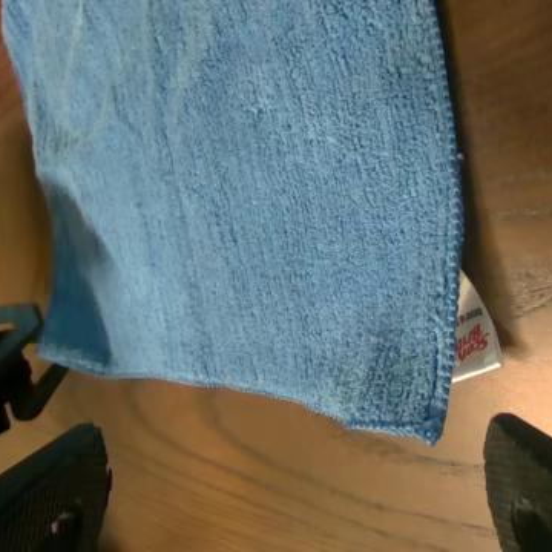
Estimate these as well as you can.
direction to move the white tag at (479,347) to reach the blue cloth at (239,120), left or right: left
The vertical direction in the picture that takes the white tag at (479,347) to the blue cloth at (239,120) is up.
